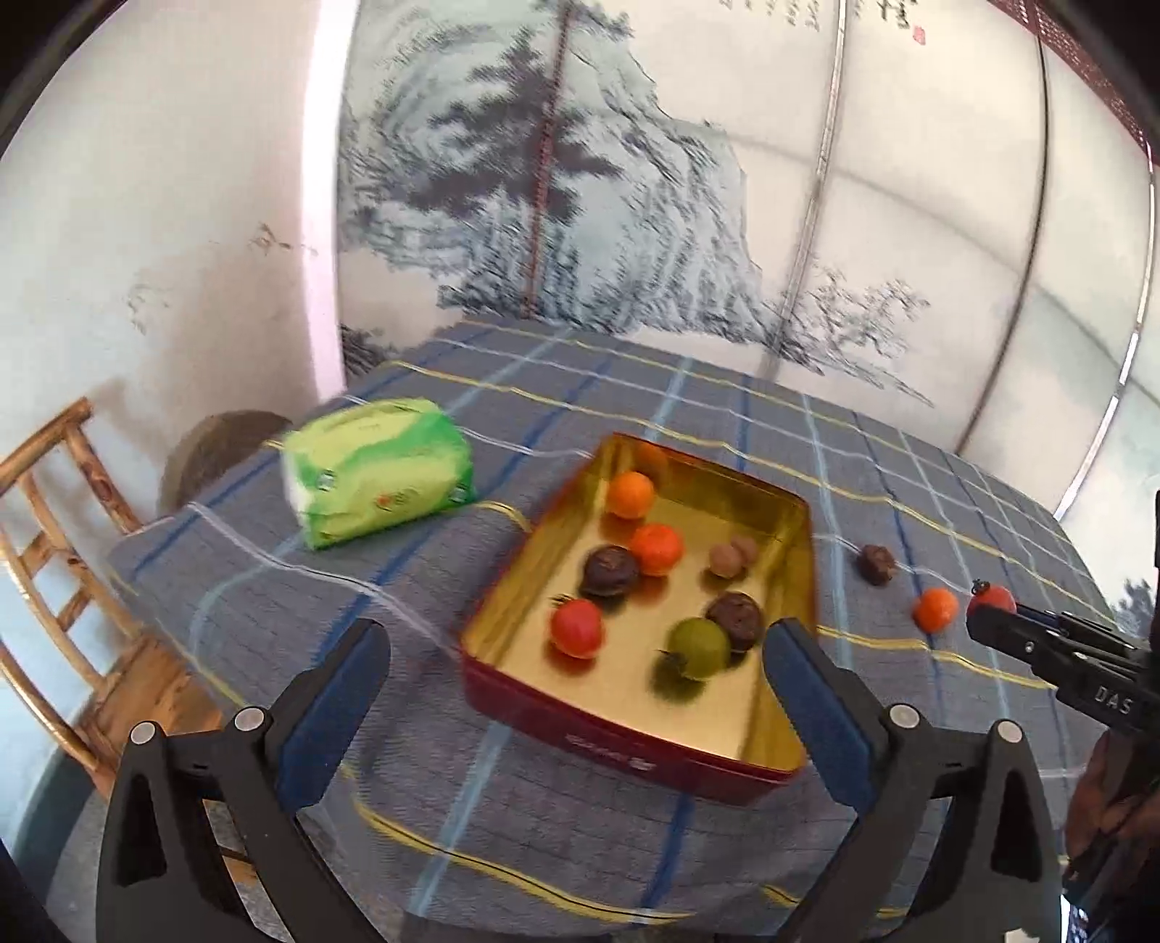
In real life, the one that is shorter in length out of the green packet and the orange located at (630, 495) is the orange.
To be horizontally centred in the photo, the green packet would need to move right.
direction to move the orange located at (630, 495) to reach the dark brown round fruit located at (876, 561), left or right: right
